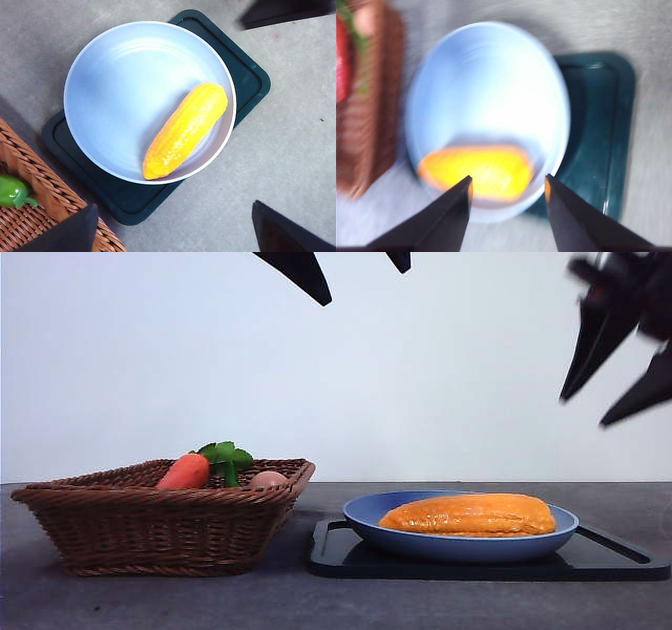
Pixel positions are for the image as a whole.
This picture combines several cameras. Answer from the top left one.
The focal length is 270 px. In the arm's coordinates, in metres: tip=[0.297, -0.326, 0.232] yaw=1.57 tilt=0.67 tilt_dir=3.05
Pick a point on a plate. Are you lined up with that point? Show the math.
Plate: at (118, 90)
Going straight down, the gripper lands at: (166, 222)
Offset right in the picture ≈ -0.061 m
Offset up in the picture ≈ 0.162 m
Picture right, in the arm's axes = (cos(yaw), sin(yaw)) = (cos(1.57), sin(1.57)) = (0.001, 1.000)
Picture up, in the arm's axes = (-sin(yaw), cos(yaw)) = (-1.000, 0.001)
Move = offset right × picture right + offset up × picture up = -0.061 × (0.001, 1.000) + 0.162 × (-1.000, 0.001) = (-0.162, -0.061) m
New position = tip + move = (0.297, -0.326) + (-0.162, -0.061) = (0.135, -0.387) m
Length of the move = √((-0.162)² + (-0.061)²) = 0.173 m
Lined up (within 0.02 m)? 0.173 ≥ 0.02, so no
